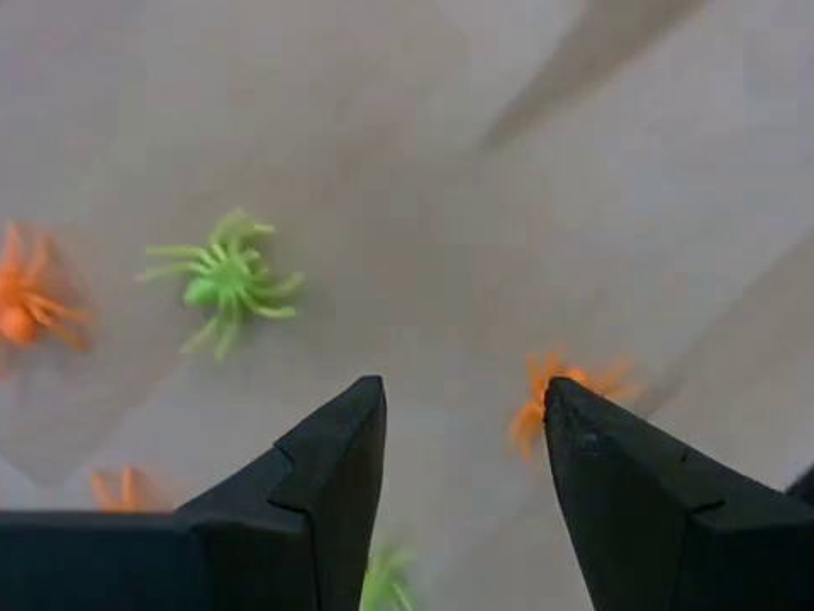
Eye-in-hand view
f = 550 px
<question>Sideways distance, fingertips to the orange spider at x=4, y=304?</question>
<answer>Left: 10.5 cm</answer>
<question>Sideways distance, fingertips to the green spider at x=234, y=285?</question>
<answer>Left: 5.3 cm</answer>
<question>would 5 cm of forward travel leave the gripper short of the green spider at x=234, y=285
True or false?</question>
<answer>False</answer>
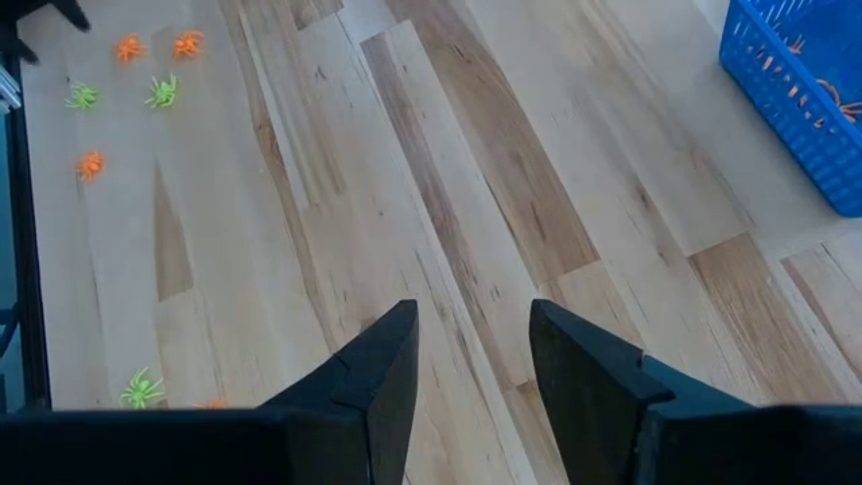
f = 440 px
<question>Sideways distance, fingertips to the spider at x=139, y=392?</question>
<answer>Left: 22.6 cm</answer>
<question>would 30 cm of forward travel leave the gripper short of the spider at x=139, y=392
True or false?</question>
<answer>False</answer>
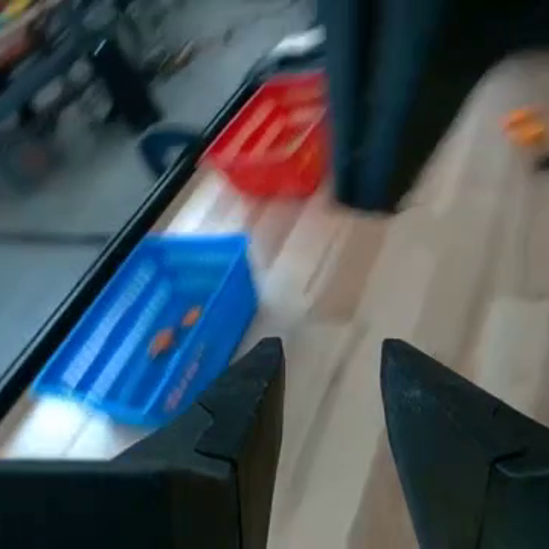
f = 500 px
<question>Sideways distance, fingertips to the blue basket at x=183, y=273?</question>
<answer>Left: 10.4 cm</answer>
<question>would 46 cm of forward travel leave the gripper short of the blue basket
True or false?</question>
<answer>False</answer>
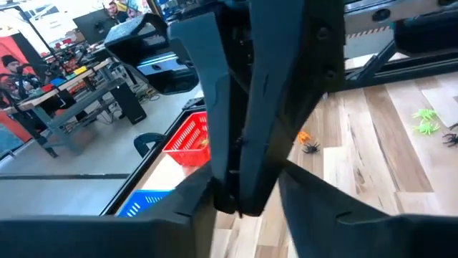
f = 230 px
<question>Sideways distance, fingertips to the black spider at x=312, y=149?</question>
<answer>Right: 14.1 cm</answer>
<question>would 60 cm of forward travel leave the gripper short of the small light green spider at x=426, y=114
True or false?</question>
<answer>False</answer>
